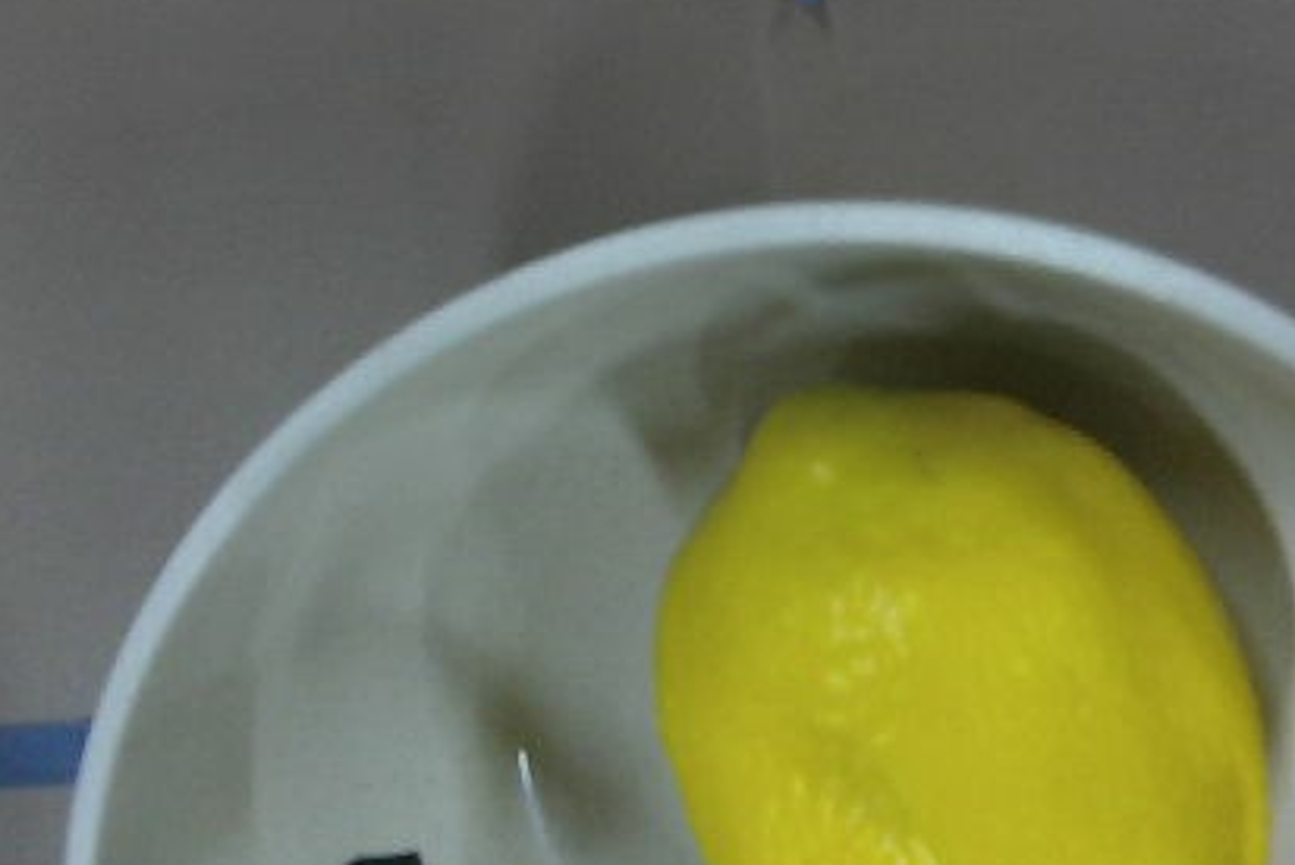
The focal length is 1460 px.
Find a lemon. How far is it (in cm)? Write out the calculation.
Location: (966, 750)
Edges: (667, 750), (1265, 750)
Size in the image = 1265 - 667 = 598 px
True size ~ 6.8 cm
Distance from the camera = focal length * true size / size in the image = 1460 * 6.8 / 598 = 16.6 cm
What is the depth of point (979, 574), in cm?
15.5
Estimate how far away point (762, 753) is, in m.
0.156
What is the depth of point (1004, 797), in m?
0.150
